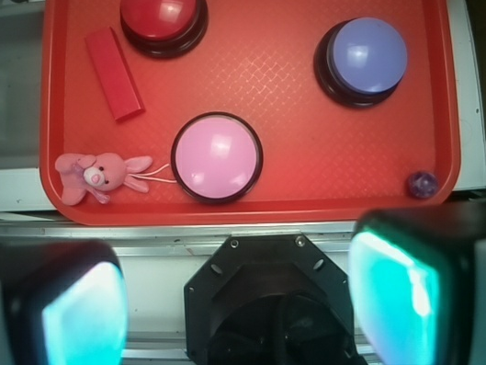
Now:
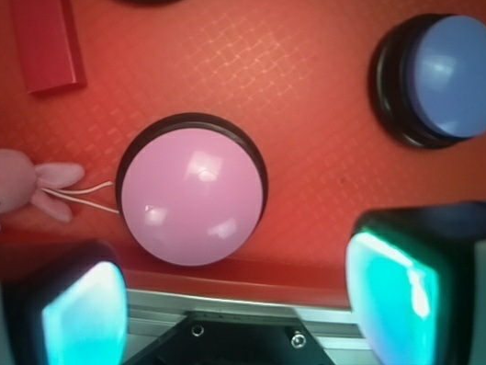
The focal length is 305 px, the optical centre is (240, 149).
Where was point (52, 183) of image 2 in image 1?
[135, 169]
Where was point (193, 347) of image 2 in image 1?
[233, 255]
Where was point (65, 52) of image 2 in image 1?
[132, 93]
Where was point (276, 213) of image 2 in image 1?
[273, 166]
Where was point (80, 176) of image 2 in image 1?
[150, 162]
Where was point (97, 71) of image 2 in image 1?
[150, 101]
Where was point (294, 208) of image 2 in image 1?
[284, 161]
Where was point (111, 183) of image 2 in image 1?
[168, 164]
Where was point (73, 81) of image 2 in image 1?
[139, 108]
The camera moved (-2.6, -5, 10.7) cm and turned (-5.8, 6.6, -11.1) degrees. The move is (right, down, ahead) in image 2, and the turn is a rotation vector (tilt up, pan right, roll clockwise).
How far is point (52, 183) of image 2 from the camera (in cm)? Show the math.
Same point in image 1: (135, 169)
Lens distortion: too large to triangulate
Depth by eye: about 16.4 cm
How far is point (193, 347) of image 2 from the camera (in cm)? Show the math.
Same point in image 1: (233, 255)
Lens distortion: too large to triangulate
Depth by eye: about 16.6 cm
